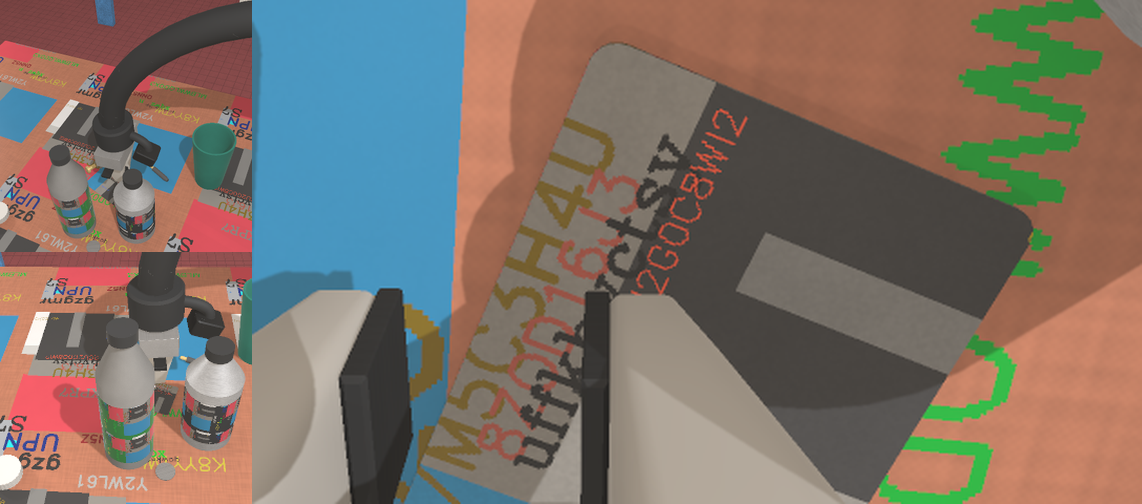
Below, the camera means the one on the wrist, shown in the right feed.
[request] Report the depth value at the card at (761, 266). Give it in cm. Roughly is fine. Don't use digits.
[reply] Twelve centimetres.
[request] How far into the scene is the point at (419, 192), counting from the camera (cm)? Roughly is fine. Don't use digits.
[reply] Eleven centimetres.
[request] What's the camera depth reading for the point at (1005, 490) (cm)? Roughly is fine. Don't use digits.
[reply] Thirteen centimetres.
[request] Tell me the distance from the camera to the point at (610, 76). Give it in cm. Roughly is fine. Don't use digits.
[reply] Eleven centimetres.
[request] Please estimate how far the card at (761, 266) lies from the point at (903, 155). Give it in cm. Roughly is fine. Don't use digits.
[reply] Two centimetres.
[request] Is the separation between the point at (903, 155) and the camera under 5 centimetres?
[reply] No.
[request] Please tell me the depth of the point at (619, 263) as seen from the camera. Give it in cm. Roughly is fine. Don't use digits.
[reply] Eleven centimetres.
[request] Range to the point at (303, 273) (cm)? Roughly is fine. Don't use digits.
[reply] Eleven centimetres.
